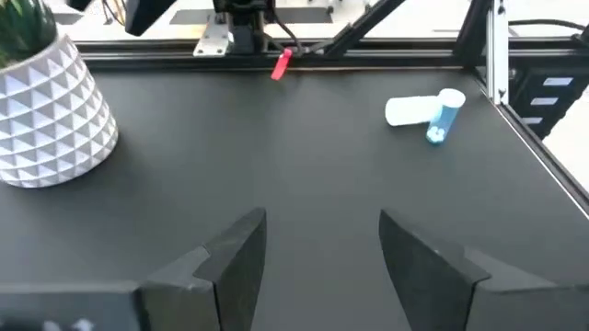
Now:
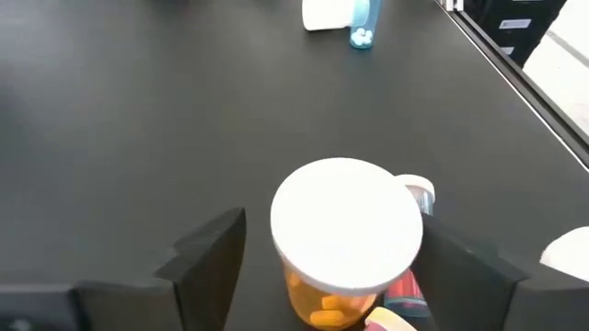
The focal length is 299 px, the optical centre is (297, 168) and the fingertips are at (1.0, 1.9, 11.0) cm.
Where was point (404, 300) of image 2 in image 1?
out of view
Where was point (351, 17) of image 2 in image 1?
[425, 115]
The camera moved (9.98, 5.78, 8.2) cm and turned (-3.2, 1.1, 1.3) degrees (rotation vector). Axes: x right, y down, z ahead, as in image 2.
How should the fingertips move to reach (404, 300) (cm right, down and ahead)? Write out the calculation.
Match in image 1: out of view, so can't triangulate
Depth by eye ≈ 12.2 cm
Right of the camera = (x - centre x) * depth / focal length = (404 - 297) * 12.2 / 299 = 4.4 cm
Down from the camera = (y - centre y) * depth / focal length = (300 - 168) * 12.2 / 299 = 5.4 cm
Offset = (right, down, depth) - fingertips = (4.4, 5.4, 12.2) - (1.0, 1.9, 11.0) = (3.4, 3.5, 1.2) cm
Between the fingers? no
